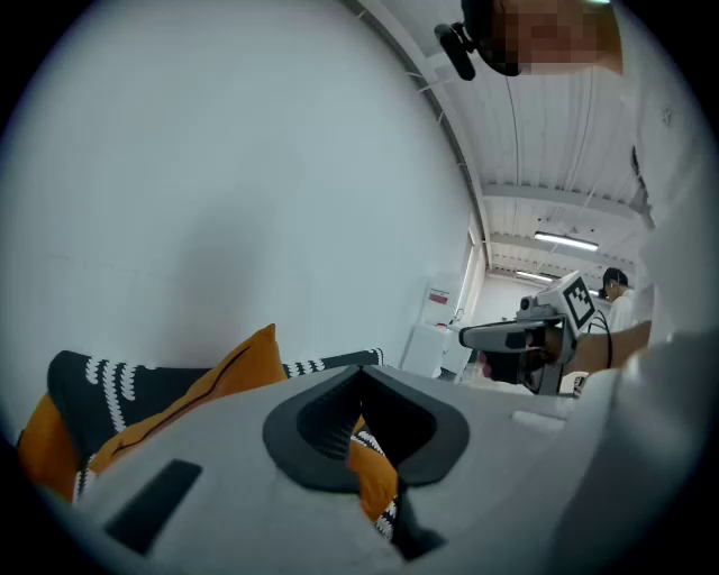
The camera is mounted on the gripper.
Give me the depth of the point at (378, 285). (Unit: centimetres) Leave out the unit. 98.6
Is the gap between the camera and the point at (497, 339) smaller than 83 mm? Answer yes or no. no
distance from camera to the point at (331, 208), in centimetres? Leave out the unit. 67.0
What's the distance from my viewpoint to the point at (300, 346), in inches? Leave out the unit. 27.5
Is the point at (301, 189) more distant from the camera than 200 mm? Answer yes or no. yes
